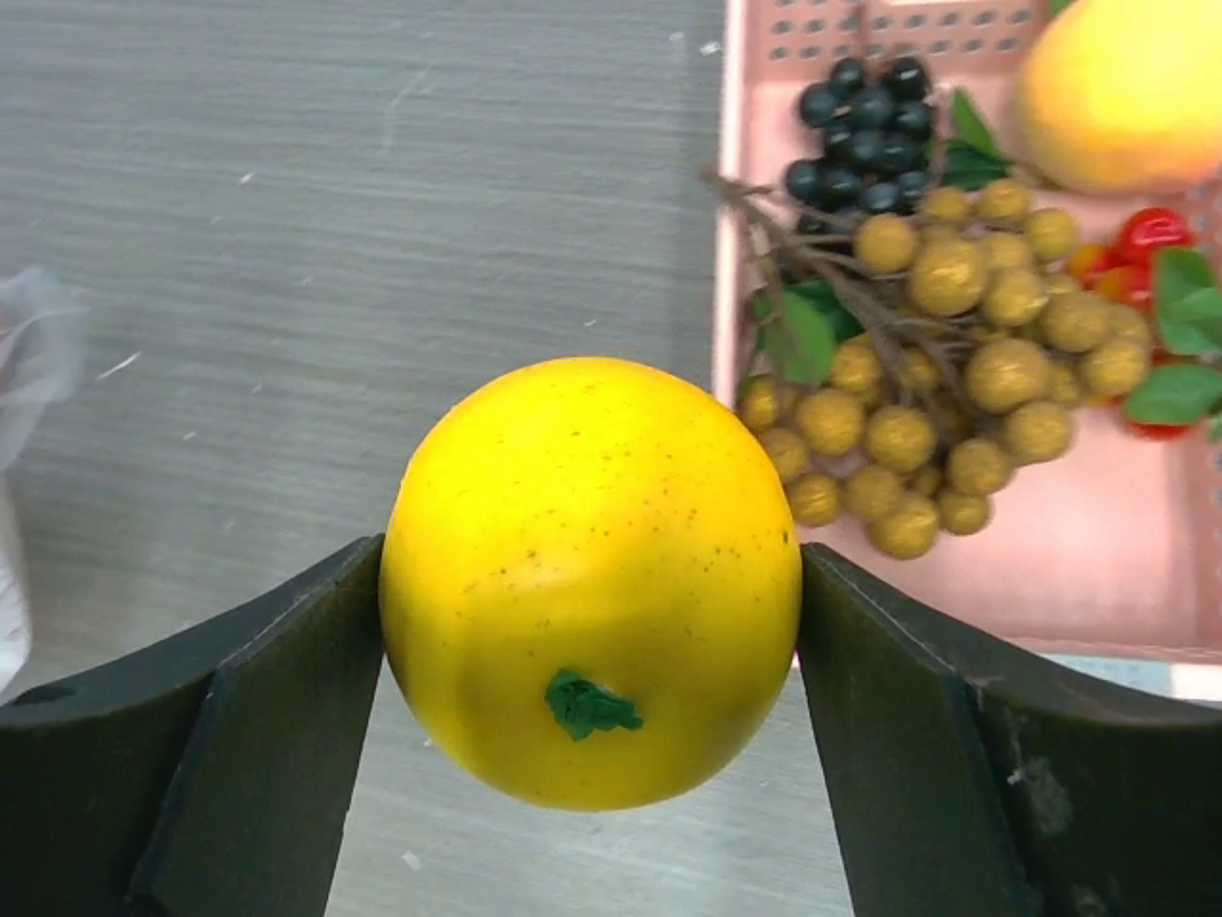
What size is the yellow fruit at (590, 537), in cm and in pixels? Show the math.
Real size ≈ 7.5 cm
Edges: (590, 358), (590, 809)
Size in the image = 809 − 358 = 451 px
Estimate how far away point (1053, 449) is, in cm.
26.1
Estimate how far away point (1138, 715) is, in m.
0.062
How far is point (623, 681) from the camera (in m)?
0.111
